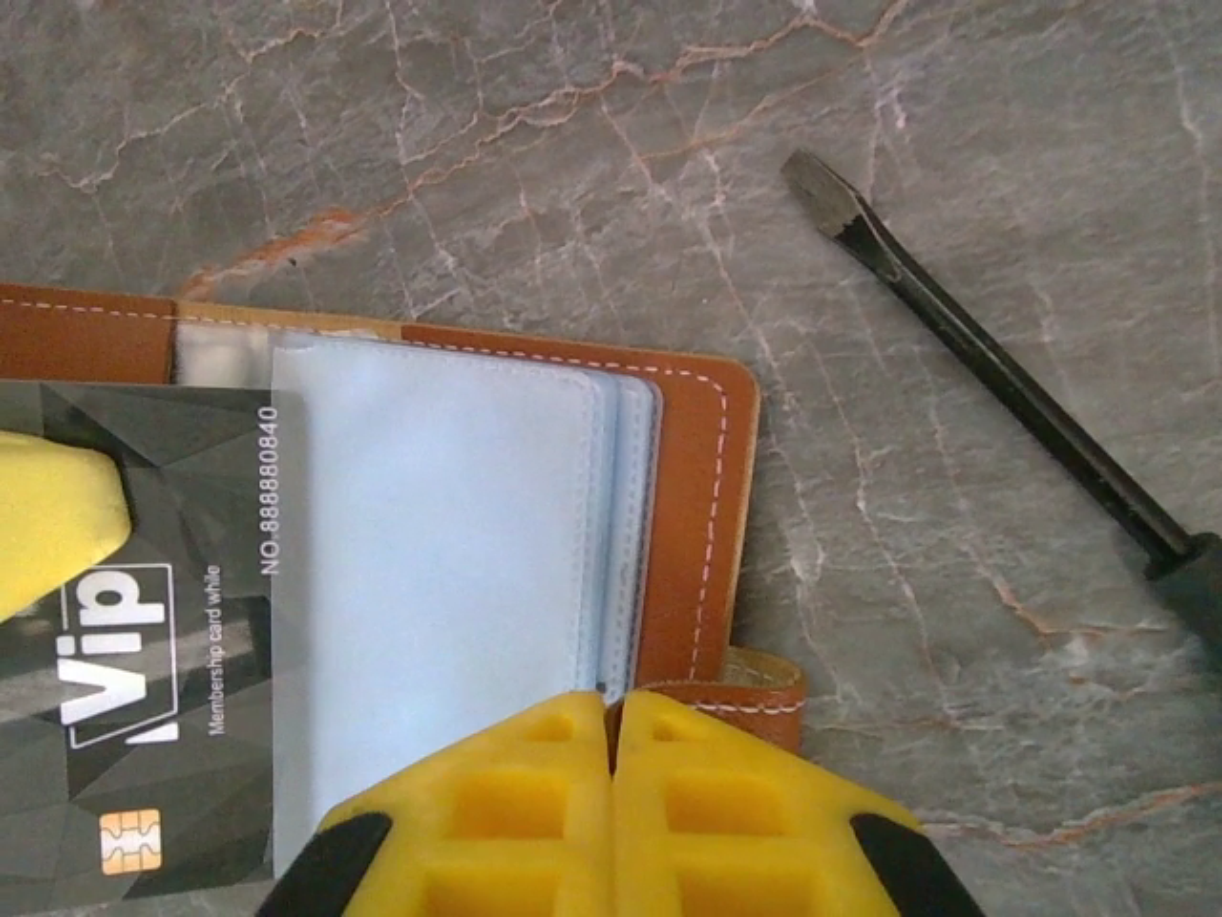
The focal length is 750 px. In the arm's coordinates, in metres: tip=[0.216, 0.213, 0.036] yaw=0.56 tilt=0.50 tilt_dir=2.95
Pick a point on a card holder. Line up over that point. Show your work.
Card holder: pixel (692, 501)
Where the gripper would land: (644, 704)
Gap right in the picture ≈ 0.006 m
Gap up in the picture ≈ 0.028 m
Picture right, in the arm's axes = (cos(yaw), sin(yaw)) = (cos(0.56), sin(0.56)) = (0.847, 0.531)
Picture up, in the arm's axes = (-sin(yaw), cos(yaw)) = (-0.531, 0.847)
Move = gap right × picture right + gap up × picture up = 0.006 × (0.847, 0.531) + 0.028 × (-0.531, 0.847) = (-0.010, 0.027) m
Goal = tip + move = (0.216, 0.213) + (-0.010, 0.027) = (0.206, 0.240) m
Distance to move = √((-0.010)² + 0.027²) = 0.029 m
Already lined up (within 0.02 m)? 0.029 ≥ 0.02, so no
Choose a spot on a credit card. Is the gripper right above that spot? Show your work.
Credit card: pixel (172, 631)
Where the gripper would land: (644, 704)
Gap right in the picture ≈ -0.069 m
Gap up in the picture ≈ 0.007 m
Picture right, in the arm's axes = (cos(yaw), sin(yaw)) = (cos(0.56), sin(0.56)) = (0.847, 0.531)
Picture up, in the arm's axes = (-sin(yaw), cos(yaw)) = (-0.531, 0.847)
Move = gap right × picture right + gap up × picture up = -0.069 × (0.847, 0.531) + 0.007 × (-0.531, 0.847) = (-0.062, -0.031) m
Goal = tip + move = (0.216, 0.213) + (-0.062, -0.031) = (0.154, 0.182) m
Distance to move = √((-0.062)² + (-0.031)²) = 0.069 m
Lined up (within 0.02 m)? 0.069 ≥ 0.02, so no
